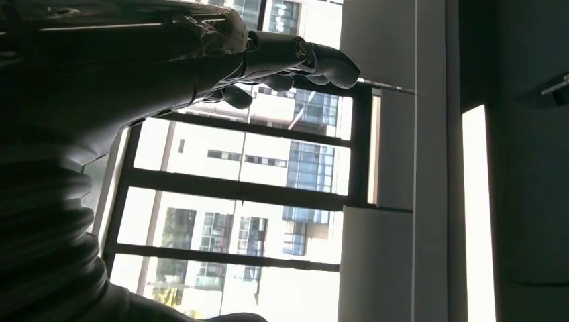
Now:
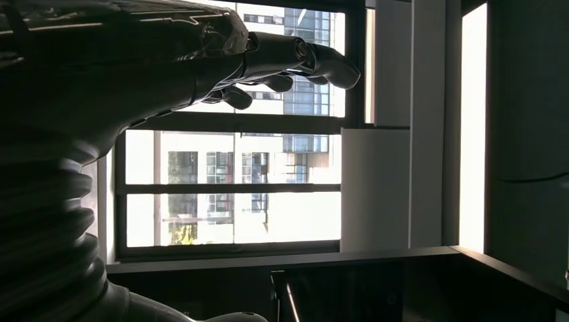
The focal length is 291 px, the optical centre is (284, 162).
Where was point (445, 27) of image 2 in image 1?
[447, 118]
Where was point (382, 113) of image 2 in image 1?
[384, 196]
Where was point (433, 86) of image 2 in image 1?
[436, 172]
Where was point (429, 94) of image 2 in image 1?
[432, 179]
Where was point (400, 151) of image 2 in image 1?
[402, 233]
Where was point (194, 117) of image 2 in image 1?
[198, 180]
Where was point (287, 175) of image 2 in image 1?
[284, 244]
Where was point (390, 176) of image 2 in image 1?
[391, 259]
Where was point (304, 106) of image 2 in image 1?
[308, 178]
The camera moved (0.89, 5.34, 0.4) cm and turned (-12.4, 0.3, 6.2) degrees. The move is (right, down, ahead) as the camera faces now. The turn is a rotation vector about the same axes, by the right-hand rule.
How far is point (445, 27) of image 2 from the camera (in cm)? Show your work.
In image 1: (447, 118)
Lens distortion: small
Corrected for the turn = (447, 118) rotated by (12.4, -0.3, -6.2) degrees = (446, 32)
Parallax in y = 32 − 27 = 5 px, too small to triangulate
Estimated depth ≈ 239.3 cm
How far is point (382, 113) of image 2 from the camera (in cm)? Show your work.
In image 1: (384, 196)
Lens distortion: small
Corrected for the turn = (384, 196) rotated by (12.4, -0.3, -6.2) degrees = (382, 122)
Parallax in y = 122 − 113 = 9 px, too small to triangulate
Estimated depth ≈ 250.8 cm
